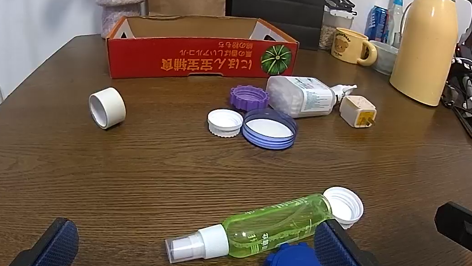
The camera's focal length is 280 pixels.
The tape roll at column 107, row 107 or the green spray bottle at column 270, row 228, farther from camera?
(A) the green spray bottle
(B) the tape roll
(B)
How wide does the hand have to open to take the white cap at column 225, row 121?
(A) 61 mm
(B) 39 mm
(B)
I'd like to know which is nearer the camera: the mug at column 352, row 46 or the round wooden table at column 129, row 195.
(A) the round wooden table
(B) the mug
(A)
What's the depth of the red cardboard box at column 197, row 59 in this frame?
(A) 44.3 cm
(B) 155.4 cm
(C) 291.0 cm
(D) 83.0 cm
(A)
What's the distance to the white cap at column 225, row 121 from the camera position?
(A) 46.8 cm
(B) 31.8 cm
(B)
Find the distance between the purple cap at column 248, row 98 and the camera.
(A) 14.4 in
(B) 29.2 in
(A)
